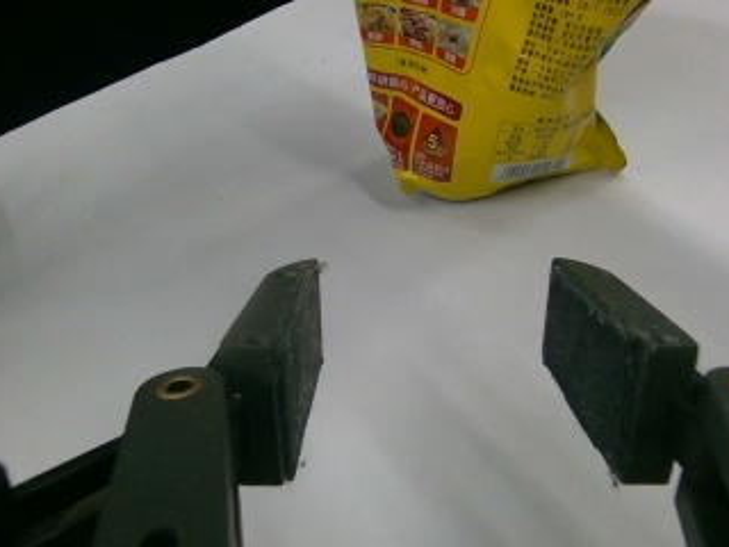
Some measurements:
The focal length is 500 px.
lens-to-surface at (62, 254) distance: 25.0 cm
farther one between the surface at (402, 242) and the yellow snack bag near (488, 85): the surface at (402, 242)
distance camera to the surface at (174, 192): 26.4 cm
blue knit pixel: not in view
